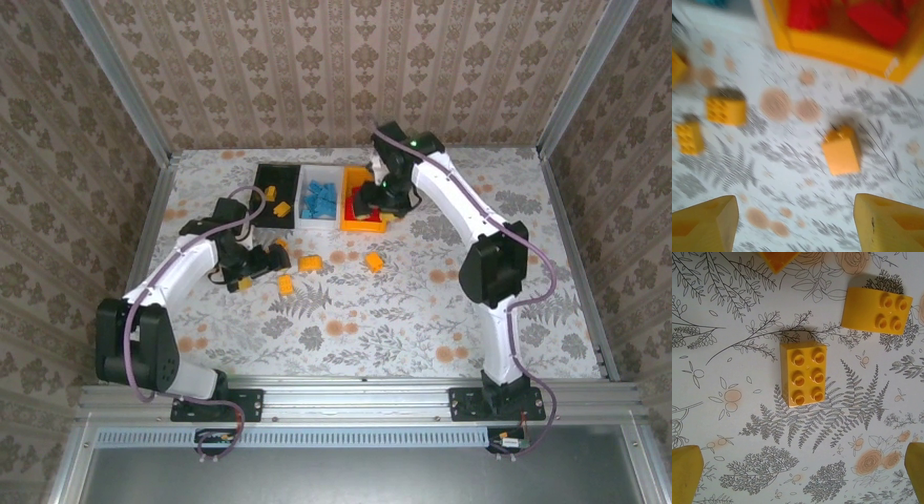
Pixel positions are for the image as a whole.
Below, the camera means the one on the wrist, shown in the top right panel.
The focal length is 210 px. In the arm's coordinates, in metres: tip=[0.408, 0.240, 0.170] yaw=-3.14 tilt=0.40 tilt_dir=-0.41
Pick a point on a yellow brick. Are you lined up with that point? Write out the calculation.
Yellow brick: at (841, 152)
Going straight down, the gripper lands at: (843, 121)
Gap right in the picture ≈ 0.004 m
Gap up in the picture ≈ -0.024 m
Picture right, in the arm's axes = (cos(yaw), sin(yaw)) = (cos(-3.14), sin(-3.14)) = (-1.000, -0.002)
Picture up, in the arm's axes = (-sin(yaw), cos(yaw)) = (0.002, -1.000)
Move = gap right · picture right + gap up · picture up = 0.004 · (-1.000, -0.002) + (-0.024) · (0.002, -1.000) = (-0.004, 0.024) m
Goal = tip + move = (0.408, 0.240) + (-0.004, 0.024) = (0.404, 0.264) m
Distance to move = √((-0.004)² + 0.024²) = 0.024 m
Lined up (within 0.02 m)? 0.024 ≥ 0.02, so no
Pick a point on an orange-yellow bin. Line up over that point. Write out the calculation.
Orange-yellow bin: at (854, 52)
Going straight down, the gripper lands at: (843, 121)
Gap right in the picture ≈ 0.012 m
Gap up in the picture ≈ 0.071 m
Picture right, in the arm's axes = (cos(yaw), sin(yaw)) = (cos(-3.14), sin(-3.14)) = (-1.000, -0.002)
Picture up, in the arm's axes = (-sin(yaw), cos(yaw)) = (0.002, -1.000)
Move = gap right · picture right + gap up · picture up = 0.012 · (-1.000, -0.002) + 0.071 · (0.002, -1.000) = (-0.012, -0.071) m
Goal = tip + move = (0.408, 0.240) + (-0.012, -0.071) = (0.396, 0.169) m
Distance to move = √((-0.012)² + (-0.071)²) = 0.072 m
Already lined up (within 0.02 m)? 0.072 ≥ 0.02, so no
